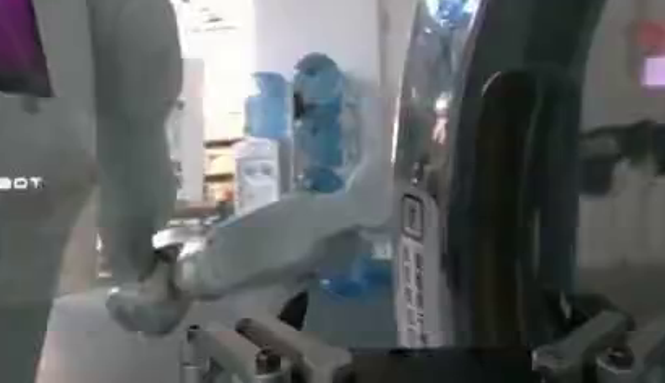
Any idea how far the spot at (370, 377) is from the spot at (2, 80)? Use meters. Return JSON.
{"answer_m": 0.188}

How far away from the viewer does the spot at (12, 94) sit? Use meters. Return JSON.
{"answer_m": 0.230}

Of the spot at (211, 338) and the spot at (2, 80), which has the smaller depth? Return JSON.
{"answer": "spot at (211, 338)"}

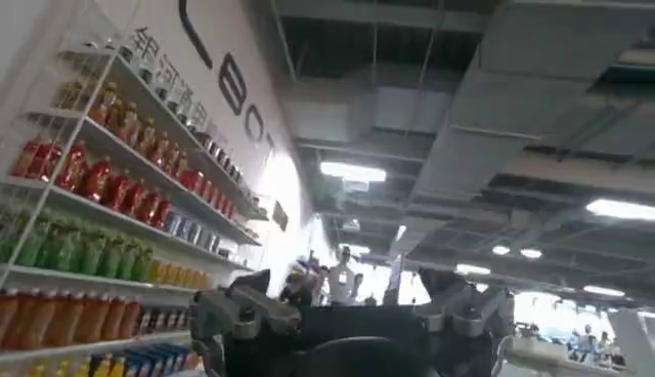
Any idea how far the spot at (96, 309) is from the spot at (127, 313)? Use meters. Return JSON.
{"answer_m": 0.204}

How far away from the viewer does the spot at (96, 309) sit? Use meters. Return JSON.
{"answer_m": 1.797}

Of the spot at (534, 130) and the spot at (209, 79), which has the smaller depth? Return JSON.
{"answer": "spot at (209, 79)"}

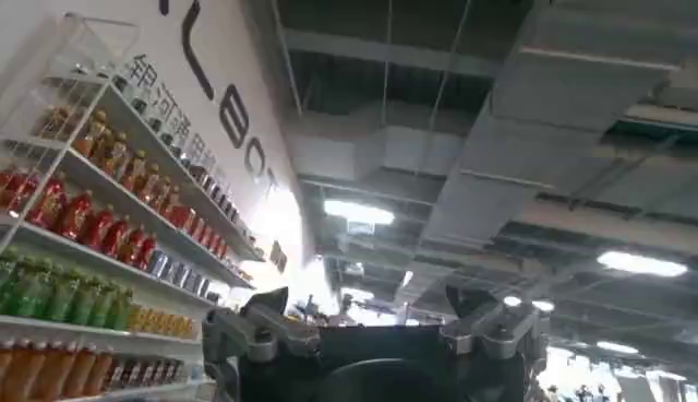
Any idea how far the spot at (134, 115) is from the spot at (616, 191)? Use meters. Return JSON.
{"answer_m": 5.377}

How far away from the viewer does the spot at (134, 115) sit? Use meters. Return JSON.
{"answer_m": 1.700}

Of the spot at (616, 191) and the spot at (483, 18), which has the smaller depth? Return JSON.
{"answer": "spot at (483, 18)"}

